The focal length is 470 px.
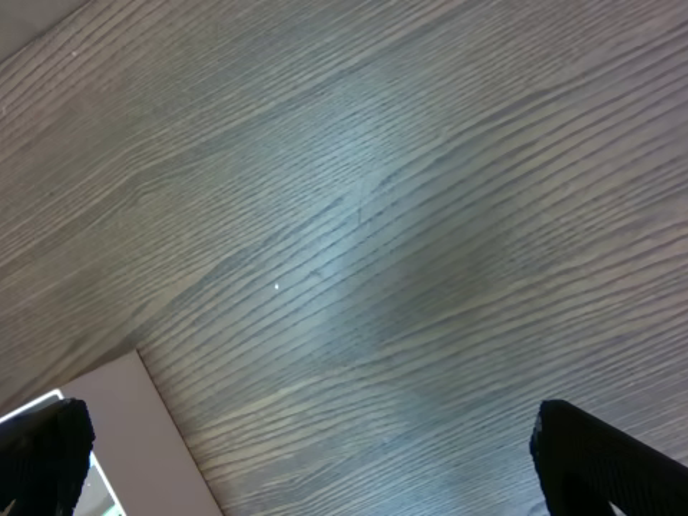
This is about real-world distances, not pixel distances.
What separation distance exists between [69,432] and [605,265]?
369 mm

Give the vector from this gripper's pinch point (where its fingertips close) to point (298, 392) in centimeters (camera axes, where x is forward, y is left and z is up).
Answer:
(29.3, 3.0, -7.8)

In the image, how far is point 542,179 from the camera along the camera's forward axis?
359mm

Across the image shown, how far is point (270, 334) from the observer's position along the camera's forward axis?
0.39 metres

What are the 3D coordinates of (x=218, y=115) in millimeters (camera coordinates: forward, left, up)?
(379, 105, 119)

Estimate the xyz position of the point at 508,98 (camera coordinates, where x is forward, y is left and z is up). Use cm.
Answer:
(35.7, -12.2, 12.0)

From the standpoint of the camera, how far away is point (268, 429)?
0.39 meters

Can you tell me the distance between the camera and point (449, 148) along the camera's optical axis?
0.36m

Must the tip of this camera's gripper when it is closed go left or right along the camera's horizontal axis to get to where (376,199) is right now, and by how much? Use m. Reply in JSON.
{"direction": "right", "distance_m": 0.033}

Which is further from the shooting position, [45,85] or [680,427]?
[45,85]

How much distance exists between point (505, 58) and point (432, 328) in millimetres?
212

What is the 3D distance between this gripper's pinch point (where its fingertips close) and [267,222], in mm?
298

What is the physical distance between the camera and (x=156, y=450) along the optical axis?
0.36 metres

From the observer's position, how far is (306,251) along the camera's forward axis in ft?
1.24

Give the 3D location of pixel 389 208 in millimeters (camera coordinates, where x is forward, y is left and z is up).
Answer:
(371, -35, 39)

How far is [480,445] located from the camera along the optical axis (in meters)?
0.38

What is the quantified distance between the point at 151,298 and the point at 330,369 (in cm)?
16.7

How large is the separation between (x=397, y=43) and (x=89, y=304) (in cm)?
34.3

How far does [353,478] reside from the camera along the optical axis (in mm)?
388

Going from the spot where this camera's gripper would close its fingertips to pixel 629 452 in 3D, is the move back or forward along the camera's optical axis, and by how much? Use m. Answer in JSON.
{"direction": "back", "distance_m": 0.022}

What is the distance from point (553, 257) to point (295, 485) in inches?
10.97

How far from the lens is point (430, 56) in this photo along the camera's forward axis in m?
0.36

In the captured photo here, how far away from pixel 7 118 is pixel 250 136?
0.23m

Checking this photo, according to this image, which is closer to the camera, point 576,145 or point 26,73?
point 576,145

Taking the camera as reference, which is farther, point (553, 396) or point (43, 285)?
point (43, 285)
